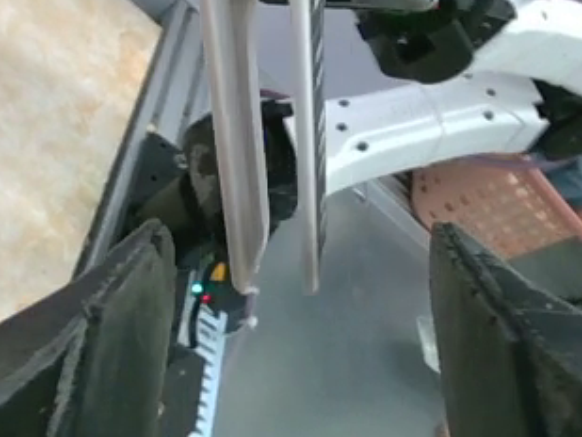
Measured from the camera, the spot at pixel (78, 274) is 51 centimetres away.
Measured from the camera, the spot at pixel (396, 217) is 92 centimetres away.
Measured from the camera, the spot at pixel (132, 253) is 13 centimetres away.
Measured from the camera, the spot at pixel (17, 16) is 58 centimetres away.
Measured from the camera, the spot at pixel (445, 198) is 93 centimetres away.
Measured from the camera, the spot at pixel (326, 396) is 66 centimetres away.
